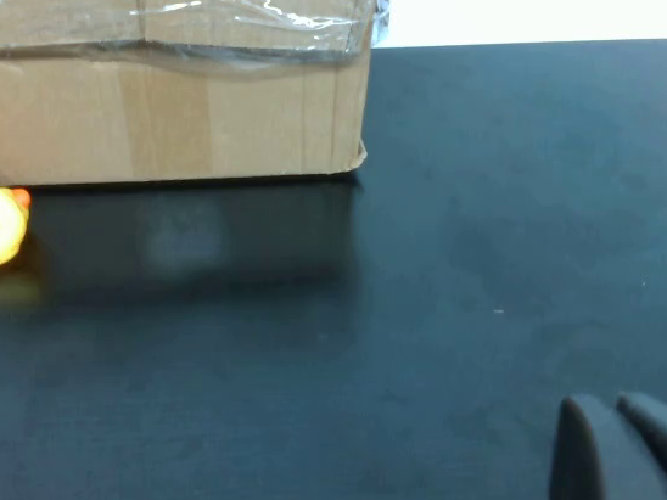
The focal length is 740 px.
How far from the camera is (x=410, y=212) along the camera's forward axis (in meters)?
0.480

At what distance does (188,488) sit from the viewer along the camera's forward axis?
32.5 cm

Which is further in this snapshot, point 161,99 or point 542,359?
point 161,99

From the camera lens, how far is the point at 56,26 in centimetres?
39.4

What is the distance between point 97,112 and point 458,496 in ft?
0.967

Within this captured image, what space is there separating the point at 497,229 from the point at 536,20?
0.287m

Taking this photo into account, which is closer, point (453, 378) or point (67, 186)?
point (453, 378)

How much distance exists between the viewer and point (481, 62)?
63.7 cm

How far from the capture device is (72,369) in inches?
14.52

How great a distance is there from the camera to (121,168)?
47.1 cm

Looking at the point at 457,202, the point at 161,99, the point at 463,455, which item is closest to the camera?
the point at 463,455

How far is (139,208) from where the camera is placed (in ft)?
1.525

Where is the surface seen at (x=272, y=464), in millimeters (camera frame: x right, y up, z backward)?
(-28, -98, -336)

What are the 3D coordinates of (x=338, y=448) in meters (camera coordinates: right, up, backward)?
(0.003, -0.092, -0.344)

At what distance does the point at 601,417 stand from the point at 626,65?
61.1 centimetres

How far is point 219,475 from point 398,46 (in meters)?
0.437

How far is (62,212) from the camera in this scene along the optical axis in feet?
1.500

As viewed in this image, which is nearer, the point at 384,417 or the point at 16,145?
the point at 384,417

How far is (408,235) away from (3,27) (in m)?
0.257

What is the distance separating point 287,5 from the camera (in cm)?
40.1

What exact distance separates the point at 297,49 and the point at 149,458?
0.763ft

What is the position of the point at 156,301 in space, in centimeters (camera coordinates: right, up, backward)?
(-9.8, -2.8, -40.7)

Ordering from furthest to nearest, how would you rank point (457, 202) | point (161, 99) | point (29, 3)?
point (457, 202)
point (161, 99)
point (29, 3)
